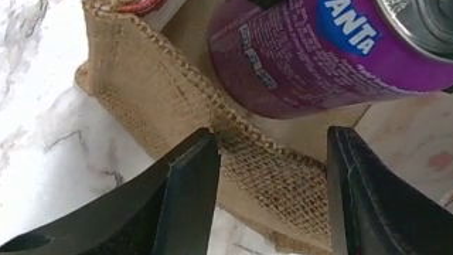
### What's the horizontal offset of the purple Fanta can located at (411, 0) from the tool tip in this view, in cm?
Right: 3.7 centimetres

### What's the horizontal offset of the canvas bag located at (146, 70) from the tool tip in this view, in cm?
Left: 3.5 centimetres

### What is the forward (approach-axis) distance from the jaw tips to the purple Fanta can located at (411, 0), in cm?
2.5 centimetres

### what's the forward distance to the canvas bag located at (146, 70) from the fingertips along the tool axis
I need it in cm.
1.8 centimetres

